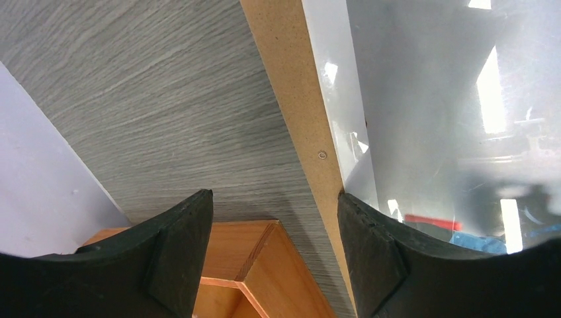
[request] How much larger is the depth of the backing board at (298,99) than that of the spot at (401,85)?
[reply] The backing board at (298,99) is farther by 21 mm.
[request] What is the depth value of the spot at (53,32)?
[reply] About 176 mm.
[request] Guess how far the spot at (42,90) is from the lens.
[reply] About 219 mm from the camera.
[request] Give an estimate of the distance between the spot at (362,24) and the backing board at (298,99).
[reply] Roughly 41 mm.
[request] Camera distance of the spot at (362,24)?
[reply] The spot at (362,24) sits about 102 mm away.
